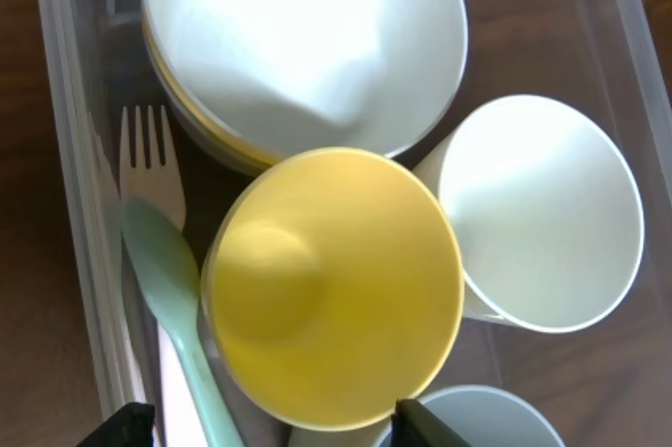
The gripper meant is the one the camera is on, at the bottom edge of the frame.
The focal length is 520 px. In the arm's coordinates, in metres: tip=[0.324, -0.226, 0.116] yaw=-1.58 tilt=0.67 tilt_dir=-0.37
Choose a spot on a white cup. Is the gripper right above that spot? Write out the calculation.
White cup: at (529, 178)
Where the gripper would land: (177, 375)
Offset right in the image ~ 0.126 m
Offset up in the image ~ 0.077 m
Image right, in the arm's axes = (cos(yaw), sin(yaw)) = (cos(-1.58), sin(-1.58)) = (-0.009, -1.000)
Image up, in the arm's axes = (-sin(yaw), cos(yaw)) = (1.000, -0.009)
Move = offset right * image right + offset up * image up = 0.126 * (-0.009, -1.000) + 0.077 * (1.000, -0.009) = (0.076, -0.127) m
Target = tip + move = (0.324, -0.226) + (0.076, -0.127) = (0.400, -0.353) m
Length of the move = sqrt(0.076**2 + (-0.127)**2) = 0.148 m
Lined up (within 0.02 m)? 0.148 >= 0.02, so no
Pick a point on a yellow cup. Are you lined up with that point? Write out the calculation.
Yellow cup: at (382, 286)
Where the gripper would land: (177, 375)
Offset right in the image ~ 0.057 m
Offset up in the image ~ 0.033 m
Image right, in the arm's axes = (cos(yaw), sin(yaw)) = (cos(-1.58), sin(-1.58)) = (-0.009, -1.000)
Image up, in the arm's axes = (-sin(yaw), cos(yaw)) = (1.000, -0.009)
Move = offset right * image right + offset up * image up = 0.057 * (-0.009, -1.000) + 0.033 * (1.000, -0.009) = (0.032, -0.057) m
Target = tip + move = (0.324, -0.226) + (0.032, -0.057) = (0.356, -0.283) m
Length of the move = sqrt(0.032**2 + (-0.057)**2) = 0.065 m
Lined up (within 0.02 m)? 0.065 >= 0.02, so no
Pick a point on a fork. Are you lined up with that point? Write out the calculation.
Fork: at (149, 178)
Where the gripper would land: (177, 375)
Offset right in the image ~ -0.014 m
Offset up in the image ~ 0.082 m
Image right, in the arm's axes = (cos(yaw), sin(yaw)) = (cos(-1.58), sin(-1.58)) = (-0.009, -1.000)
Image up, in the arm's axes = (-sin(yaw), cos(yaw)) = (1.000, -0.009)
Move = offset right * image right + offset up * image up = -0.014 * (-0.009, -1.000) + 0.082 * (1.000, -0.009) = (0.082, 0.013) m
Target = tip + move = (0.324, -0.226) + (0.082, 0.013) = (0.406, -0.213) m
Length of the move = sqrt(0.082**2 + 0.013**2) = 0.083 m
Lined up (within 0.02 m)? 0.083 >= 0.02, so no
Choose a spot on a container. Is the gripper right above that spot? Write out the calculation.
Container: at (631, 382)
Where the gripper would land: (177, 375)
Offset right in the image ~ 0.240 m
Offset up in the image ~ -0.008 m
Image right, in the arm's axes = (cos(yaw), sin(yaw)) = (cos(-1.58), sin(-1.58)) = (-0.009, -1.000)
Image up, in the arm's axes = (-sin(yaw), cos(yaw)) = (1.000, -0.009)
Move = offset right * image right + offset up * image up = 0.240 * (-0.009, -1.000) + (-0.008) * (1.000, -0.009) = (-0.010, -0.240) m
Target = tip + move = (0.324, -0.226) + (-0.010, -0.240) = (0.314, -0.466) m
Length of the move = sqrt((-0.010)**2 + (-0.240)**2) = 0.240 m
Lined up (within 0.02 m)? 0.240 >= 0.02, so no
